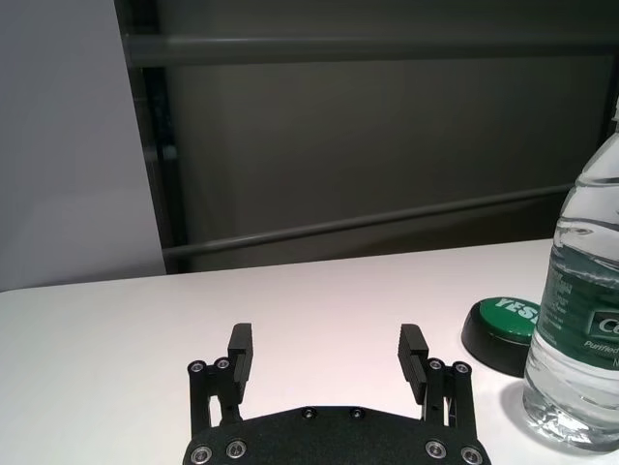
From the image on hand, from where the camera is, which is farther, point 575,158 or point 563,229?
point 575,158

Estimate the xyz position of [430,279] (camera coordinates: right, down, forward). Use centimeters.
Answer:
(15.0, 5.7, 45.8)

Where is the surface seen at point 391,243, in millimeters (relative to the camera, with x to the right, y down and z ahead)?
(236, 32, 1059)

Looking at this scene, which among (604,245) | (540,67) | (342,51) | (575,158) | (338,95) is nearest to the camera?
(604,245)

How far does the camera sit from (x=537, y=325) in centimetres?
25.9

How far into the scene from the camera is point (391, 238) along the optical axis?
41.50 inches

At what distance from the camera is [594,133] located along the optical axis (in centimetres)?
112.2

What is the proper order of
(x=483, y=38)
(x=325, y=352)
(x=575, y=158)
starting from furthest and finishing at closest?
(x=575, y=158)
(x=483, y=38)
(x=325, y=352)

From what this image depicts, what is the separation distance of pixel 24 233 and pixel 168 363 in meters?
0.29

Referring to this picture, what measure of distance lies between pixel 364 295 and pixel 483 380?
0.16 m

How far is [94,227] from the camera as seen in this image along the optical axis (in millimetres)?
487

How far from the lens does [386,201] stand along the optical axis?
3.292ft

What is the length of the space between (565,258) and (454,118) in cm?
84.6

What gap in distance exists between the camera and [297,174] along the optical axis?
90.9 cm

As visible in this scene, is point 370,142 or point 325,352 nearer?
point 325,352

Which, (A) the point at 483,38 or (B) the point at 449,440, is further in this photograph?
(A) the point at 483,38

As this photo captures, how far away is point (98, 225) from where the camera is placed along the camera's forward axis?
1.600 feet

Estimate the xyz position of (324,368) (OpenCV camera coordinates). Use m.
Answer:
(0.015, 0.114, 0.316)

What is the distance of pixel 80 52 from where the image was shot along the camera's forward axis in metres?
0.42

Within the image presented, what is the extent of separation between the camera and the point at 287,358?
331 millimetres

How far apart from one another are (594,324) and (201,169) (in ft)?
2.55

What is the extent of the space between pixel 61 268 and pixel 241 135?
477mm

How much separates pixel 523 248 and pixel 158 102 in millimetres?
736
